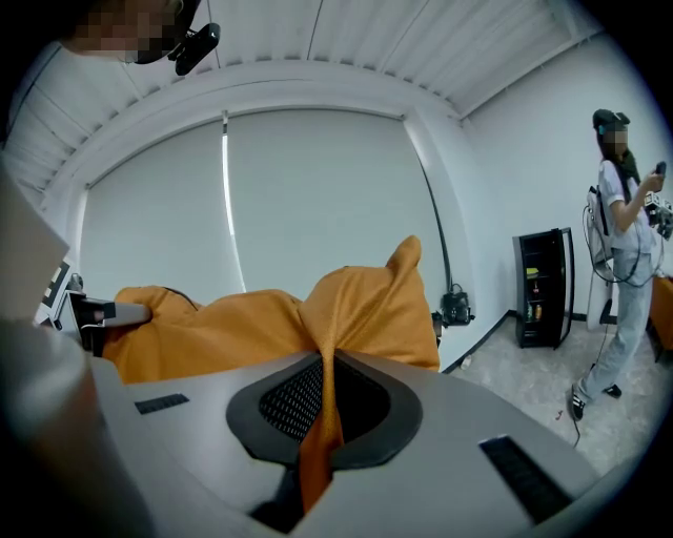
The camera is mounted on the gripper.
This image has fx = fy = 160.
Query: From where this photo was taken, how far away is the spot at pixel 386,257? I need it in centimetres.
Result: ~114.9 centimetres.
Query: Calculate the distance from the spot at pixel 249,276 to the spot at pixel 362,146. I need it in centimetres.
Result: ~129.7 centimetres.
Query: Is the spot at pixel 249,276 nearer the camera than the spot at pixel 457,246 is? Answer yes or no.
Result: Yes.
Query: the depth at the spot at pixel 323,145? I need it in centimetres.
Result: ~100.2 centimetres.
